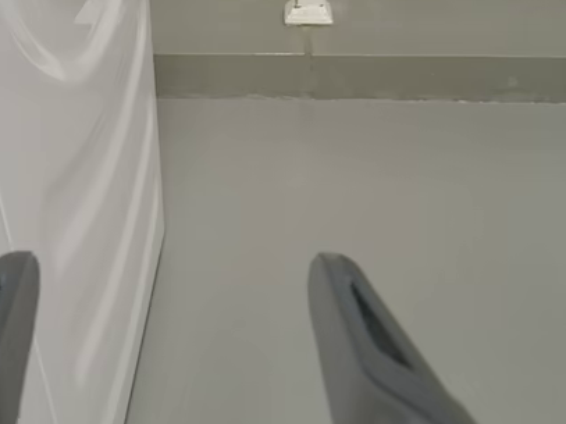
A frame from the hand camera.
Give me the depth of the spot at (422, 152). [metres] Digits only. 0.906
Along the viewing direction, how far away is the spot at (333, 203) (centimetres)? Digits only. 82.1
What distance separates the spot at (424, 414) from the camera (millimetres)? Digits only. 77
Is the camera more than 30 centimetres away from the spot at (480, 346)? yes
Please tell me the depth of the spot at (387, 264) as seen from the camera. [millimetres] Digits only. 747
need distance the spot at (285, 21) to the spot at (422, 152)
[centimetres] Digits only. 28.3
